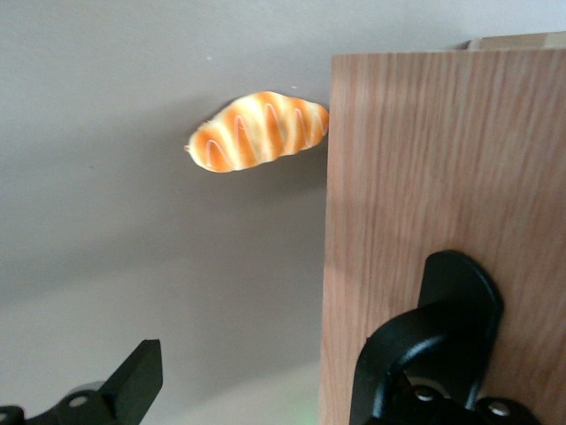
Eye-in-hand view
### If I drew a straight line from the spot at <50, 167> to the spot at <187, 70>, how long would it be? I need it in millimeters. Digits only.
143

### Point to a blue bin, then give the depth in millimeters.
No blue bin visible

### Depth of the spot at <170, 101> from the viewer? I need it in millimeters. Digits only.
302

### At which pixel can you see the striped orange bread roll, and how far away, in millimeters?
<256, 132>, 298 millimetres

